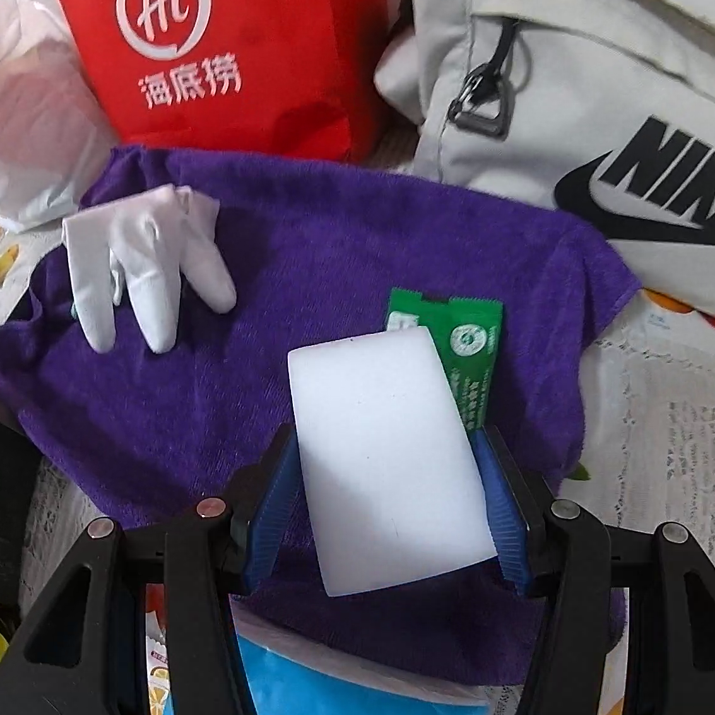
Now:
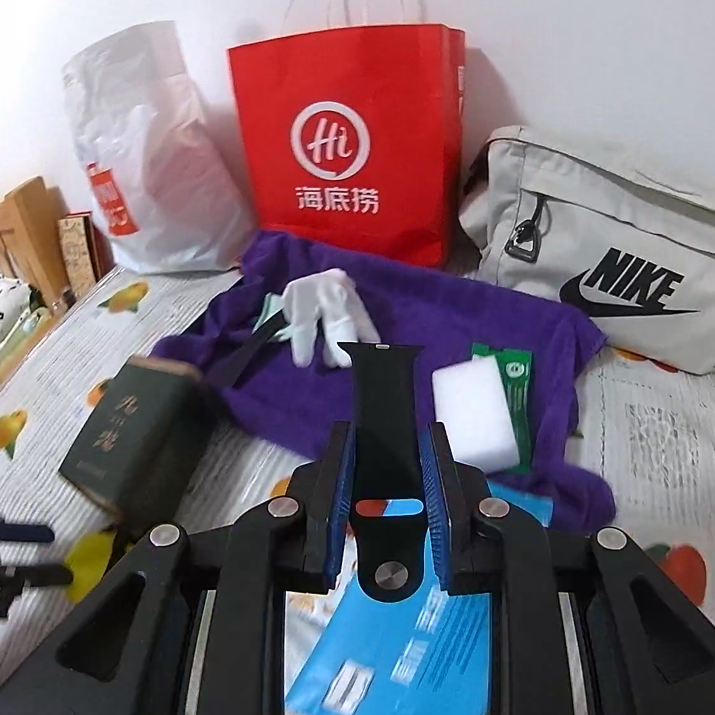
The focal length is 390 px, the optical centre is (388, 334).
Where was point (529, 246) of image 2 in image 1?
[493, 110]
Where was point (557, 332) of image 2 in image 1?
[550, 267]
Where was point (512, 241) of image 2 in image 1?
[461, 102]
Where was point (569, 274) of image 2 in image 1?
[571, 160]
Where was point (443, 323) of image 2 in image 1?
[348, 253]
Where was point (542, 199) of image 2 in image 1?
[512, 27]
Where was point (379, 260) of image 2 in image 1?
[253, 160]
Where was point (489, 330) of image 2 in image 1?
[424, 264]
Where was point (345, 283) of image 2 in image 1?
[170, 207]
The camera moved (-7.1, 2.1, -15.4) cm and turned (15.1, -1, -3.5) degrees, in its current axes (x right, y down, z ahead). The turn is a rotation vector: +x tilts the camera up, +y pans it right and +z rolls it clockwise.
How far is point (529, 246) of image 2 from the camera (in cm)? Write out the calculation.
Same point in image 1: (493, 110)
Lens distortion: too large to triangulate
Depth by eye ≈ 34.2 cm
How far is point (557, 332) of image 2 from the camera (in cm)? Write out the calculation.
Same point in image 1: (550, 267)
Lens distortion: too large to triangulate
Depth by eye ≈ 32.5 cm
